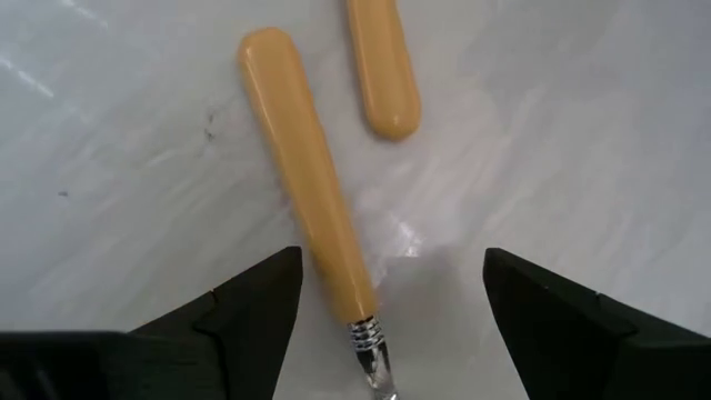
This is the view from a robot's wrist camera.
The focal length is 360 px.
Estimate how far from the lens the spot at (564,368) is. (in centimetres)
7.0 cm.
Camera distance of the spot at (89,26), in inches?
4.8 in.
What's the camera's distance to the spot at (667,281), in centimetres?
14.6 cm.
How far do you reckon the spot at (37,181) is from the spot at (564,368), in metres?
0.153 m.
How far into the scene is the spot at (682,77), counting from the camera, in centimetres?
15.6 cm.
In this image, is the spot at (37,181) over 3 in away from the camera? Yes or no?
Yes.
